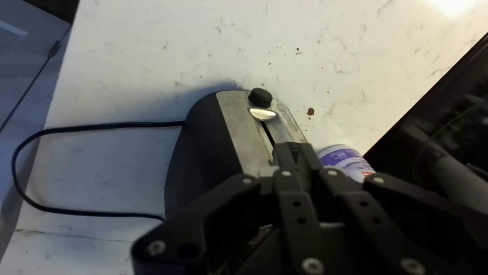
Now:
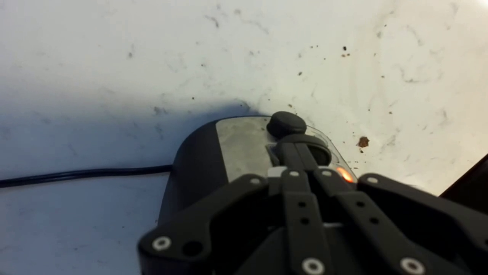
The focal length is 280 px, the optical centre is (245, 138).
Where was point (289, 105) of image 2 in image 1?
[262, 84]
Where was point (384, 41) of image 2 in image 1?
[322, 45]
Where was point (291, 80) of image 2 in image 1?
[263, 67]
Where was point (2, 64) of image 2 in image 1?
[84, 49]
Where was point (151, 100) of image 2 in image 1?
[174, 77]
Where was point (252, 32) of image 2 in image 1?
[240, 36]
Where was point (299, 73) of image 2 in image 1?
[269, 63]
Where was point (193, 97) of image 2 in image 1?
[200, 76]
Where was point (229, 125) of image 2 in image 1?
[225, 95]
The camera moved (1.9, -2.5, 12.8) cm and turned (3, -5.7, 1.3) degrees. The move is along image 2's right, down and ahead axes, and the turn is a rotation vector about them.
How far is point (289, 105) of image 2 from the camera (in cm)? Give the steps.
Match in image 1: (262, 84)
Lens distortion: small
Corrected for the turn = (262, 84) rotated by (-3, 5.7, -1.3) degrees = (289, 98)
Disparity in y = 98 - 105 = -7 px, too small to triangulate
Depth by eye ≈ 24.3 cm
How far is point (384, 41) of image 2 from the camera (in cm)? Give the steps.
Match in image 1: (322, 45)
Lens distortion: small
Corrected for the turn = (322, 45) rotated by (-3, 5.7, -1.3) degrees = (349, 56)
Disparity in x = 349 - 384 = -35 px
Pixels from centre = 349 - 245 = 104 px
Depth = (focal length · move right - pixels from centre · move ahead) / disparity = (280 · 1.9 - 104 · 12.8) / (-35) = (532 - 1331.2) / (-35) = -799.2 / (-35) = 22.8 cm
